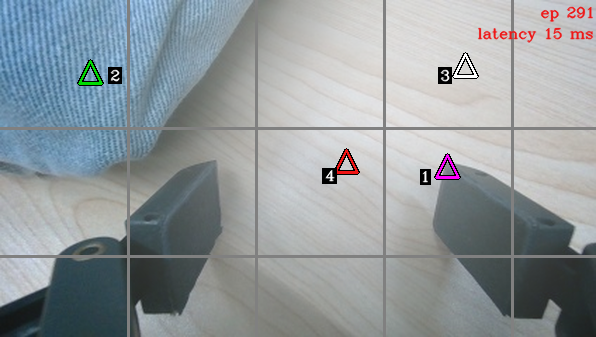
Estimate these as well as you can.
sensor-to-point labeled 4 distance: 11.5 centimetres
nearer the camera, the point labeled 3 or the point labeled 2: the point labeled 2
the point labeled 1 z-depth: 8.3 centimetres
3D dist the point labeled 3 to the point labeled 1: 8.1 centimetres
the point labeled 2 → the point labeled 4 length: 8.3 centimetres
